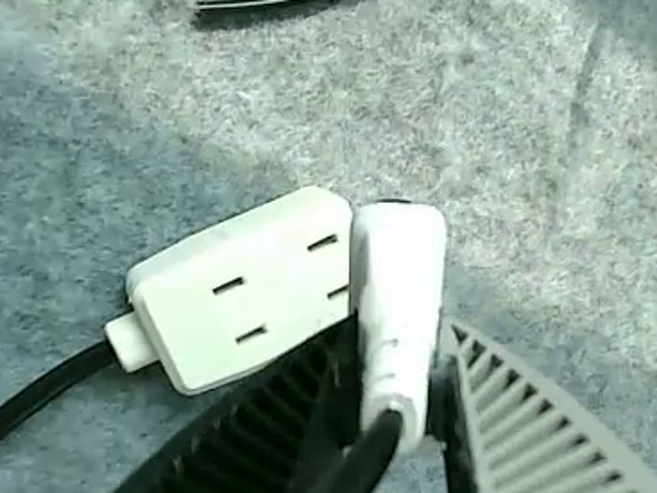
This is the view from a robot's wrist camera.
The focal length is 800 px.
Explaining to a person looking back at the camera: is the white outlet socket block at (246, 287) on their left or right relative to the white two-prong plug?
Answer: right
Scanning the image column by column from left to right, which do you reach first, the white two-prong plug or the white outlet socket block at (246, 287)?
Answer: the white outlet socket block
